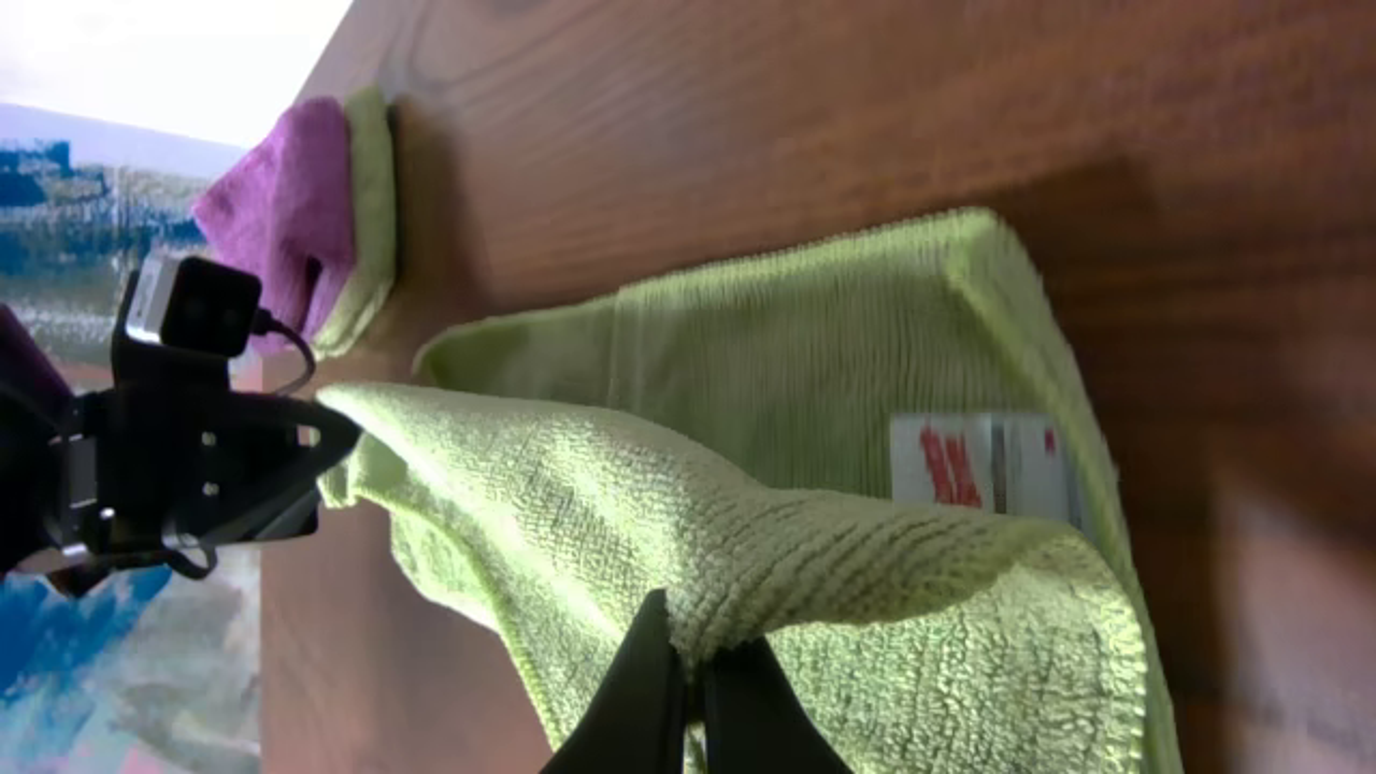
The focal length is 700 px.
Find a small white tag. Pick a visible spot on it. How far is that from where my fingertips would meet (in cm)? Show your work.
Where the fingertips would meet: at (680, 640), depth ≈ 9.5 cm
Small white tag: at (981, 461), depth ≈ 12.3 cm
Ahead = object depth - fingertip depth = 12.3 - 9.5 = 2.8 cm
Right of the fingertips ≈ 5.3 cm
Down from the fingertips ≈ -2.1 cm
Straight-line distance = √(ahead² + right² + down²) = √(2.8² + 5.3² + (-2.1)²) = 6.4 cm
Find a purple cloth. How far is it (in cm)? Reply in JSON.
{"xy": [274, 211], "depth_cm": 40.3}
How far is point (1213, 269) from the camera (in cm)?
10.2
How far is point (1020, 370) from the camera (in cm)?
11.7
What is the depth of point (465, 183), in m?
0.335
